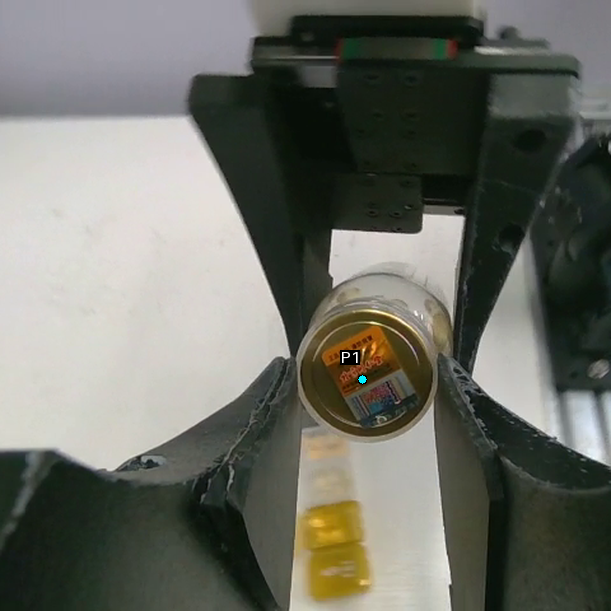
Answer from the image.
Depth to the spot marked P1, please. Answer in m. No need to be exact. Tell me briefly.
Maybe 0.14 metres.
